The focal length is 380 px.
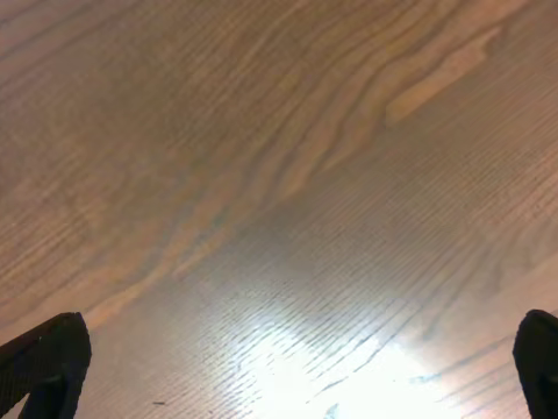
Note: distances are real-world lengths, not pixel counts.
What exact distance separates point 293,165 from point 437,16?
0.169 m

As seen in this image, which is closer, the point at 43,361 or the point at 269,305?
the point at 43,361

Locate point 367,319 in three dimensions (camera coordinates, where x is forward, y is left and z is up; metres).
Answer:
(0.331, -0.080, -0.098)

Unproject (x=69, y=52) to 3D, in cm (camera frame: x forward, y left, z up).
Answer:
(30.9, 16.5, 12.4)

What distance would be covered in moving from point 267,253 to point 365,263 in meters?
0.085

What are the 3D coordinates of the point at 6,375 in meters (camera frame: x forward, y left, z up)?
(0.071, 0.048, -0.029)

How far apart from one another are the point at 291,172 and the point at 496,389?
27.9 centimetres

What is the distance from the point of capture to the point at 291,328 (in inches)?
13.14

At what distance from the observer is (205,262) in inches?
12.91

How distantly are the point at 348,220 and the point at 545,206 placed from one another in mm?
177

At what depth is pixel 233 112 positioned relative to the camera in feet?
1.021

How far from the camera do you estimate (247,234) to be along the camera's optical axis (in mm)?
324

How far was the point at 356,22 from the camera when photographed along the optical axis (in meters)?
0.299

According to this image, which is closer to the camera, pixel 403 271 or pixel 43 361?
pixel 43 361

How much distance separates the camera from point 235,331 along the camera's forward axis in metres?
0.335

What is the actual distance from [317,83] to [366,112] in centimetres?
4.7

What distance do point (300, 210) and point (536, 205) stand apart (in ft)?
0.684

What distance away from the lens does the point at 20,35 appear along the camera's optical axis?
30.9 centimetres

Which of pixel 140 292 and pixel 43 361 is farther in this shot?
pixel 140 292

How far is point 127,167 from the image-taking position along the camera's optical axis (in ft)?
1.048

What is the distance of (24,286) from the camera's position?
335mm
